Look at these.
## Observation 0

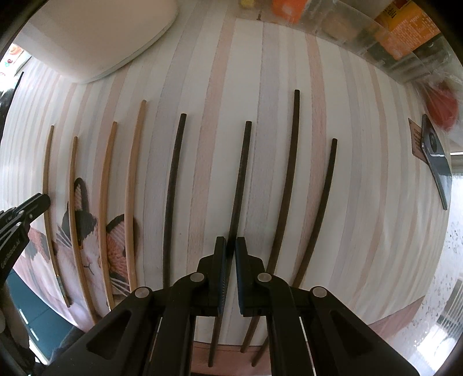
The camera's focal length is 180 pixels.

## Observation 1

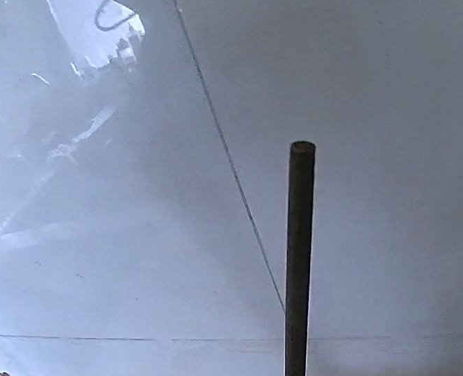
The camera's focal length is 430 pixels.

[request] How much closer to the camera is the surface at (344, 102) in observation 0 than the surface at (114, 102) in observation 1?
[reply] 87 mm
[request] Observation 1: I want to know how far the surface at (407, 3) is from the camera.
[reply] 141 mm
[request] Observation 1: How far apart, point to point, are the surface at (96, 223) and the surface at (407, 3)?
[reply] 206 mm
